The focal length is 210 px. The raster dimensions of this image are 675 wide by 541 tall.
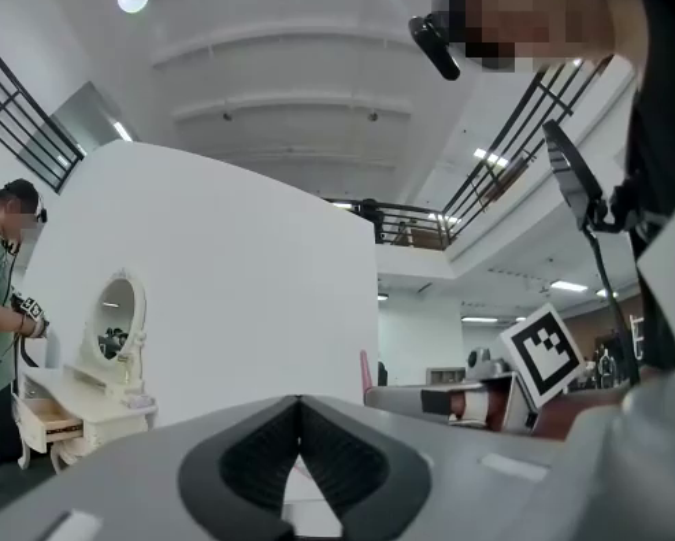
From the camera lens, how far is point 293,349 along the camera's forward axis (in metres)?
1.016

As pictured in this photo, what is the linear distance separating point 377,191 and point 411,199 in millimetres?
1234

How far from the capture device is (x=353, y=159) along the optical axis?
16.863 feet

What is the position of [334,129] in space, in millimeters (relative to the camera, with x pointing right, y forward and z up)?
(33, 4458, 3280)

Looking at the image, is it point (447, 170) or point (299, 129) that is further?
point (447, 170)

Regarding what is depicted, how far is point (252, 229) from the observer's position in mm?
1291

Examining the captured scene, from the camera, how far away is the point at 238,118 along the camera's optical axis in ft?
12.788

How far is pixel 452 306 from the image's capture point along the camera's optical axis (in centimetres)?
447.2

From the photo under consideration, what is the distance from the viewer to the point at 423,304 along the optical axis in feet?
14.246

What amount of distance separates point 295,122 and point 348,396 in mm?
5287

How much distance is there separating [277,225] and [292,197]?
261 millimetres

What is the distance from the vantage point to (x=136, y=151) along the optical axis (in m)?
1.596

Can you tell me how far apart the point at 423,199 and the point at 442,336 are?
426.3 centimetres

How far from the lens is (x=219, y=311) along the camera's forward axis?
3.408 feet

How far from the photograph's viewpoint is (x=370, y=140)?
4733 millimetres

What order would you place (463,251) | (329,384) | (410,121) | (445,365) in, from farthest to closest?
1. (410,121)
2. (445,365)
3. (463,251)
4. (329,384)

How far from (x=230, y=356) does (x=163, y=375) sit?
45.2 centimetres

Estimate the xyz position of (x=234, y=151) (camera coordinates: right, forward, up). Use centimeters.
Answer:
(-248.9, 461.2, 315.6)

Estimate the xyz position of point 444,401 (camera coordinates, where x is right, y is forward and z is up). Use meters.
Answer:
(0.091, 0.143, -0.103)

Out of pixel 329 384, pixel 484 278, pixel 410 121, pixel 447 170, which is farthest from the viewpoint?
pixel 447 170

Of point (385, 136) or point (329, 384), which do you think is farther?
point (385, 136)

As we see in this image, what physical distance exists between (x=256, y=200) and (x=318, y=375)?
1.236 meters
